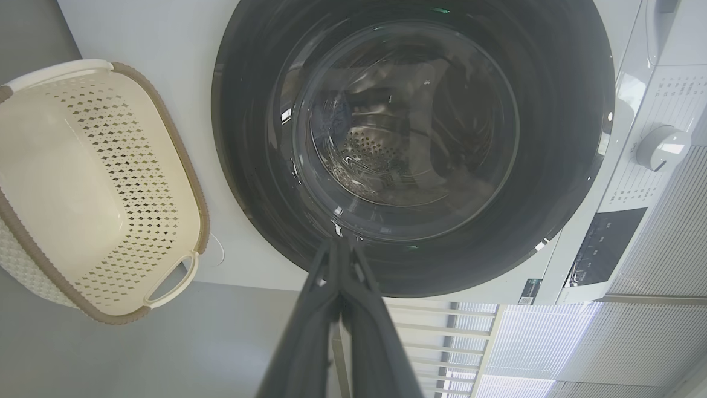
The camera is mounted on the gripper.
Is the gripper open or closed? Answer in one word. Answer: Closed
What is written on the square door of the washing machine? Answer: The washing machine's door is round, not square, and no writing can be made out on it.
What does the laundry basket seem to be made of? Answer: The basket seems to be made of plastic.
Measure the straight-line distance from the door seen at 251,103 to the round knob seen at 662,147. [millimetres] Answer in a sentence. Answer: A straight line from the door seen at 251,103 to the round knob seen at 662,147 would be 488 mm long.
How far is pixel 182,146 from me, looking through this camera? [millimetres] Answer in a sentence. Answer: Pixel 182,146 sits 431 mm from the camera.
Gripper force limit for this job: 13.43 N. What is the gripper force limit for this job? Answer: The gripper force limit for this job is 13.43 N.
